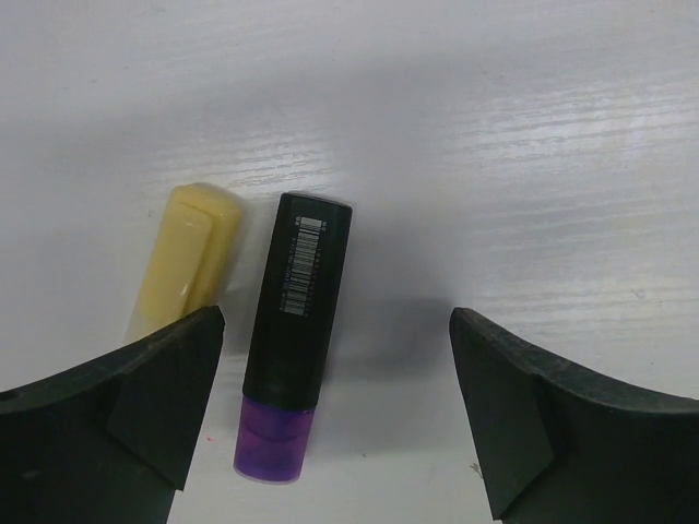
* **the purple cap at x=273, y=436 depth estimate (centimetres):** 14.8
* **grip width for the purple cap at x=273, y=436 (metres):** 0.024
